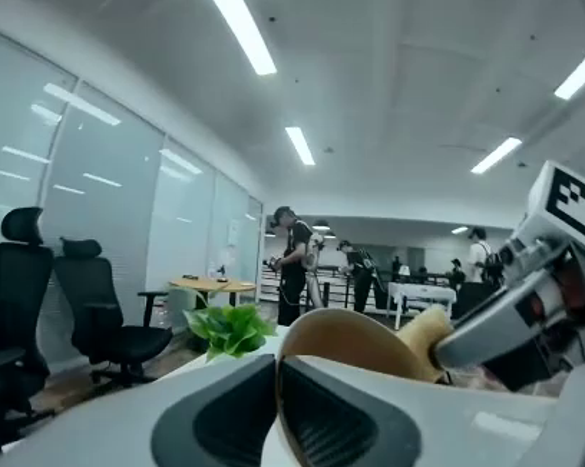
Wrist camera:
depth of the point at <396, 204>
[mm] 4031
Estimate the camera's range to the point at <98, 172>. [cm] 139.5
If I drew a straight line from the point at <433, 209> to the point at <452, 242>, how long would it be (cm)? 83.8
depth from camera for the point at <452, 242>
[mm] 3919
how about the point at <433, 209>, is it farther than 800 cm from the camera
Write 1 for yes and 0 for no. 0
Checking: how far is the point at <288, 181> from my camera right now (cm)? 468.5
